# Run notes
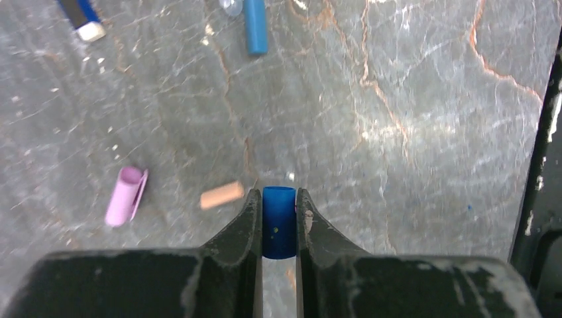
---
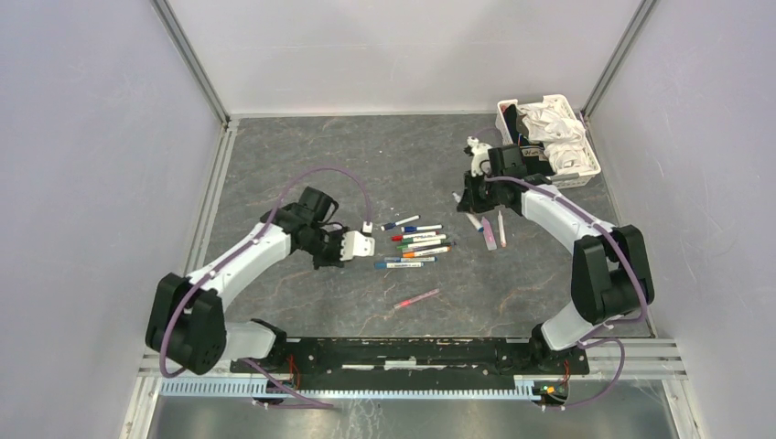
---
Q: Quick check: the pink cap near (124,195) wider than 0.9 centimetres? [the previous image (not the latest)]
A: yes
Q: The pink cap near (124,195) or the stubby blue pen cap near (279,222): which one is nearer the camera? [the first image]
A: the stubby blue pen cap
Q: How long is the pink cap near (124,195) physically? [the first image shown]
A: 4.5 centimetres
